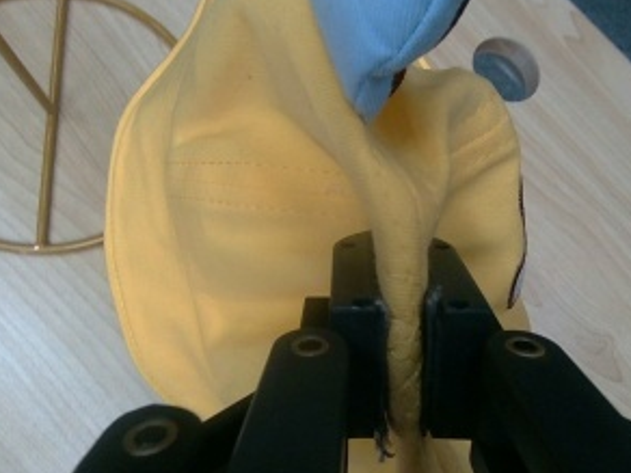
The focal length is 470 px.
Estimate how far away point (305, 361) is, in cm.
6.9
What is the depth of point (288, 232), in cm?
13.0
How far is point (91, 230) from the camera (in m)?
0.25
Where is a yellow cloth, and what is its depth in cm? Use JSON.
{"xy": [256, 173], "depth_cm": 13.2}
